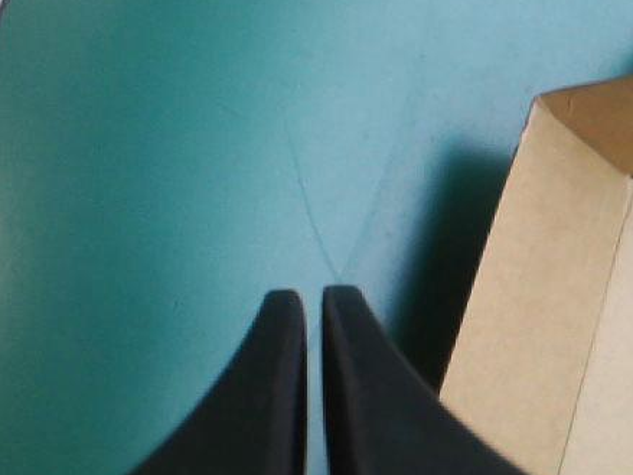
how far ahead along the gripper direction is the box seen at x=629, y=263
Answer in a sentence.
To be level with the box seen at x=629, y=263, the gripper must still advance 8.9in.

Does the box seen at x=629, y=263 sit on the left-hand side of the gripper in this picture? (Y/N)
N.

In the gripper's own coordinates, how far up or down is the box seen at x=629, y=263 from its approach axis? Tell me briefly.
It's 4.4in down.

